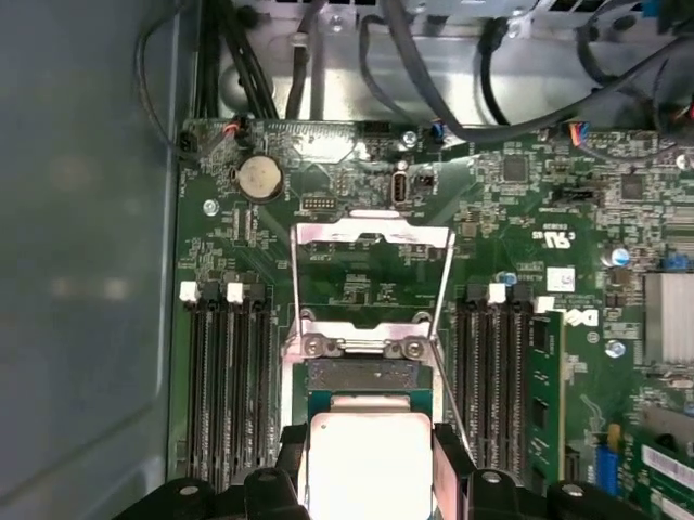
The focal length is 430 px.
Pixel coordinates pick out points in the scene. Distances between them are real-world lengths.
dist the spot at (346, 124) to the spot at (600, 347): 0.162 m
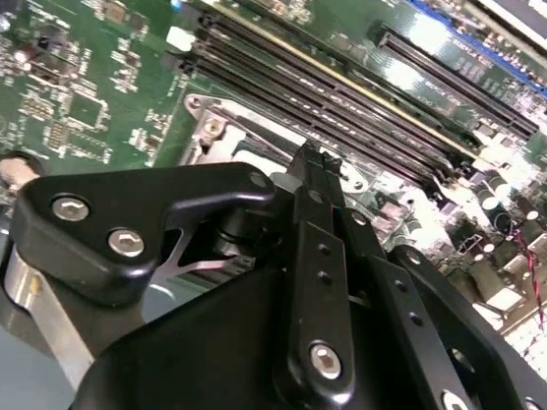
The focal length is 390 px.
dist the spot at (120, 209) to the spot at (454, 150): 0.165 m
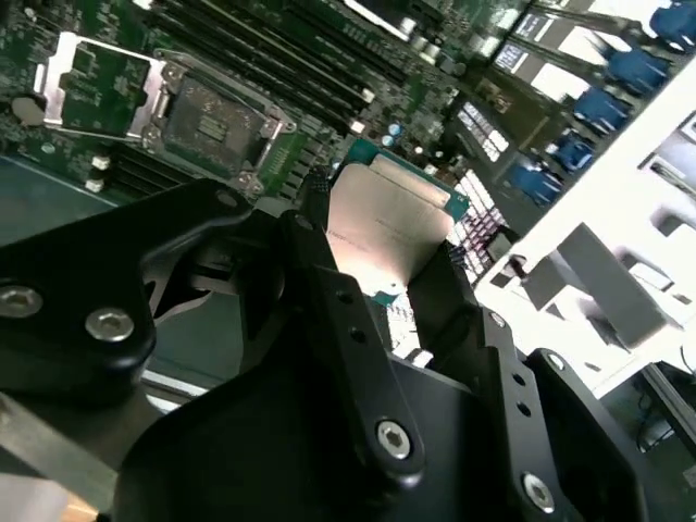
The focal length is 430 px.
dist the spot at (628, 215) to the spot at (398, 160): 0.332 m
